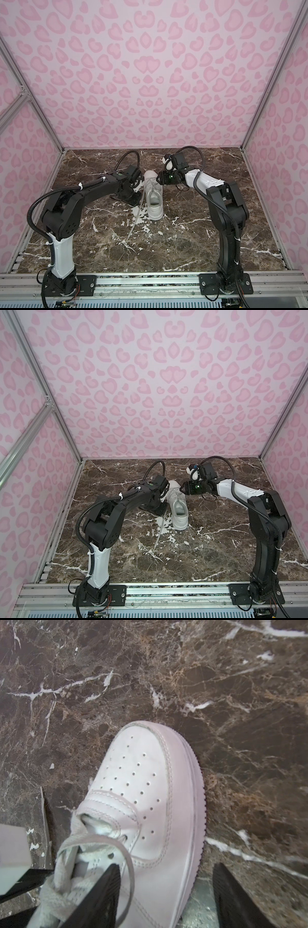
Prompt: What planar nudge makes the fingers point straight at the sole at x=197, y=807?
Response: 2.7 centimeters right and 0.4 centimeters up in the gripper's frame.

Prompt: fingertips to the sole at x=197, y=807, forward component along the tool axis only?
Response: 5.0 centimeters.

